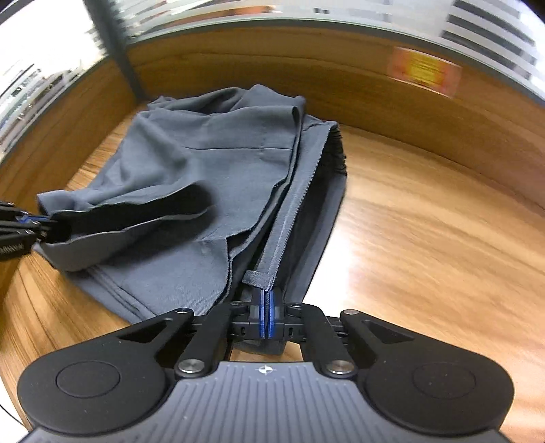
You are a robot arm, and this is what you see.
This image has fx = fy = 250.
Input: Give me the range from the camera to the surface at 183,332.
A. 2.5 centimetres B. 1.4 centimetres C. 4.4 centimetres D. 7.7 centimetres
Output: D
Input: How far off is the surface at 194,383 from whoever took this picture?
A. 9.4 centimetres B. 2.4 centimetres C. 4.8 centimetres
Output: C
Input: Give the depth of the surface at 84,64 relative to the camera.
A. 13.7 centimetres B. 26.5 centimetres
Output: B
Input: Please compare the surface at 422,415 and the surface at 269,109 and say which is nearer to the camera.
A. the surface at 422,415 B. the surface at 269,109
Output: A
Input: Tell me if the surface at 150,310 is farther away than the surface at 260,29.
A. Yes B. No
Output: B
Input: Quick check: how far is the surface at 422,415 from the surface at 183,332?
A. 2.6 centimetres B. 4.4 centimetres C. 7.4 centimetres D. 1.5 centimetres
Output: C
